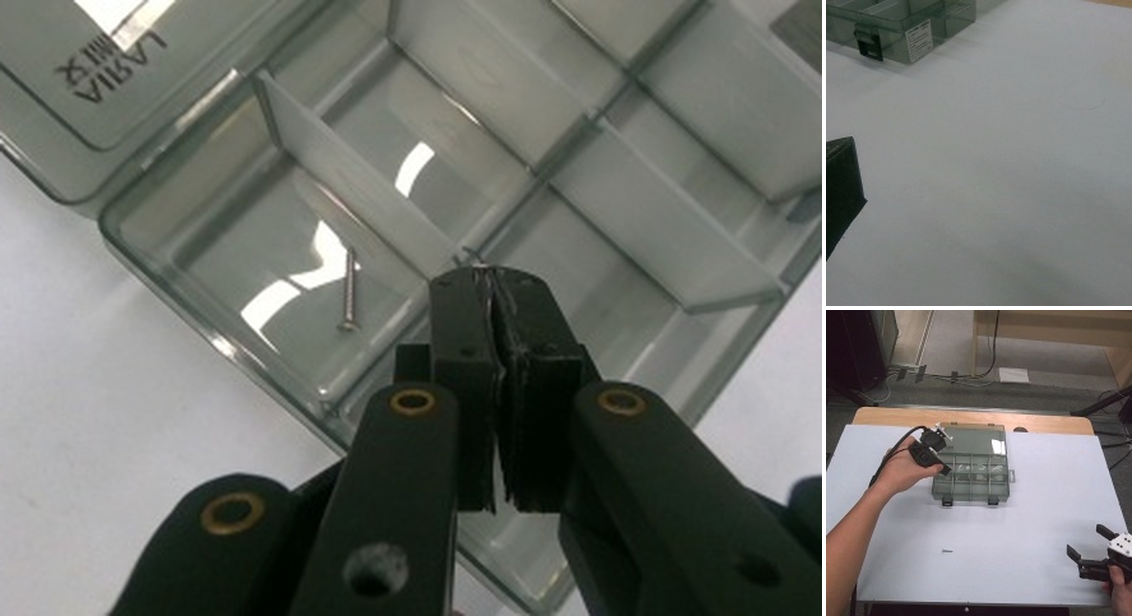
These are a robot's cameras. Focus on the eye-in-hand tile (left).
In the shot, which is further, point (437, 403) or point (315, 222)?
point (315, 222)

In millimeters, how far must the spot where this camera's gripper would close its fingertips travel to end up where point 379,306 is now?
57

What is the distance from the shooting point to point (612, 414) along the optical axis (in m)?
0.070

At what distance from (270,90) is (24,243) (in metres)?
0.086

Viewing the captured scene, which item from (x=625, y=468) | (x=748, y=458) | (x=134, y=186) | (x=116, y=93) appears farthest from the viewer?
(x=748, y=458)

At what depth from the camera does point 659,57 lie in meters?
0.168

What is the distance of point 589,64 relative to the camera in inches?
7.10

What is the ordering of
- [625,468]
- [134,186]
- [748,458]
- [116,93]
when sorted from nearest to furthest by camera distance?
[625,468]
[134,186]
[116,93]
[748,458]

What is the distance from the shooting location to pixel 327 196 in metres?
0.166

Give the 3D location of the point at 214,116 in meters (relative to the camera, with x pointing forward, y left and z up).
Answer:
(0.122, 0.043, 0.042)

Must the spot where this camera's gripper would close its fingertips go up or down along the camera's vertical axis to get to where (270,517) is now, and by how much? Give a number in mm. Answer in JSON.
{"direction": "down", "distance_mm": 19}

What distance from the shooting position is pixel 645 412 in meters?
0.070

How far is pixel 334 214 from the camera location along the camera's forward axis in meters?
0.165

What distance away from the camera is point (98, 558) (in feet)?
0.490

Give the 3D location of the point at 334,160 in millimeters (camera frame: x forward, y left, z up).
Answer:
(138, 18, 36)

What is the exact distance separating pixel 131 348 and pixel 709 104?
18.5cm

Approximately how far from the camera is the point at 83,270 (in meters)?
0.157

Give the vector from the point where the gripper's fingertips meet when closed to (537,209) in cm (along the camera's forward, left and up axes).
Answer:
(6.1, -2.7, 3.3)

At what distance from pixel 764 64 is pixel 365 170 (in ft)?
0.367

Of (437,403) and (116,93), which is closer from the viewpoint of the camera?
(437,403)

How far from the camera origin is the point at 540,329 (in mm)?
83

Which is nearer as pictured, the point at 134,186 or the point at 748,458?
the point at 134,186

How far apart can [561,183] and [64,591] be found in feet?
0.582

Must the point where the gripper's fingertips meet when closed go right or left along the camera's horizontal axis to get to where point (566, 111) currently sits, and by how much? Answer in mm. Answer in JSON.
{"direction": "right", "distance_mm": 26}

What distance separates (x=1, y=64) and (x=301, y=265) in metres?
0.091

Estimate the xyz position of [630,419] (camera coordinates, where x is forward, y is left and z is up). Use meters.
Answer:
(0.069, -0.027, -0.014)
